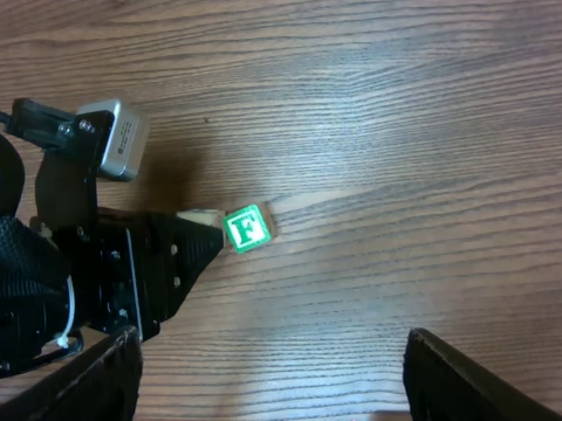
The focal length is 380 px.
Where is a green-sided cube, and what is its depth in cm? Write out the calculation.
Position in the image: (246, 228)
Opposite edges: (239, 209), (254, 247)
Apparent size = √((254 - 239)² + (247 - 209)²) = 41 px
Physical size ≈ 3.1 cm
Depth = focal length · physical size / apparent size = 380 · 3.1 / 41 = 28.7 cm
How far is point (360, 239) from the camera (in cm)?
30.3
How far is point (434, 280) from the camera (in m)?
0.295
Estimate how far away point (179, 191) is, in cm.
32.5
